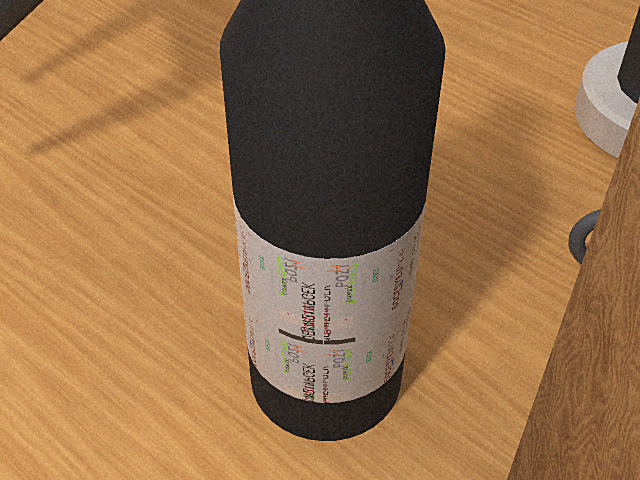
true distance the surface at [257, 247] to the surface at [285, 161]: 63 millimetres
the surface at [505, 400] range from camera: 512 millimetres
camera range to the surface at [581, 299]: 313 millimetres
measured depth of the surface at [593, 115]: 642 millimetres
